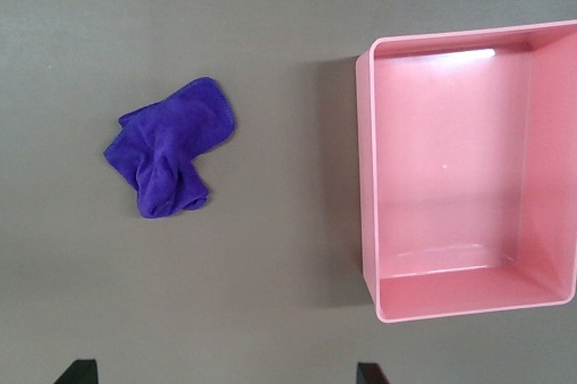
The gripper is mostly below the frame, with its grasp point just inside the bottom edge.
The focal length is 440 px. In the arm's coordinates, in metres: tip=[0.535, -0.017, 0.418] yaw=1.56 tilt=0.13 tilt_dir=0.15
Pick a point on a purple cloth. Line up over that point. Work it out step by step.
Purple cloth: pixel (161, 137)
Going straight down, the gripper lands at: (243, 181)
Gap right in the image ≈ -0.096 m
Gap up in the image ≈ 0.060 m
Image right, in the arm's axes = (cos(yaw), sin(yaw)) = (cos(1.56), sin(1.56)) = (0.011, 1.000)
Image up, in the arm's axes = (-sin(yaw), cos(yaw)) = (-1.000, 0.011)
Move = gap right × image right + gap up × image up = -0.096 × (0.011, 1.000) + 0.060 × (-1.000, 0.011) = (-0.061, -0.095) m
Goal = tip + move = (0.535, -0.017) + (-0.061, -0.095) = (0.474, -0.112) m
Length of the move = √((-0.061)² + (-0.095)²) = 0.113 m
Lined up before moving (within 0.02 m)? 0.113 ≥ 0.02, so no
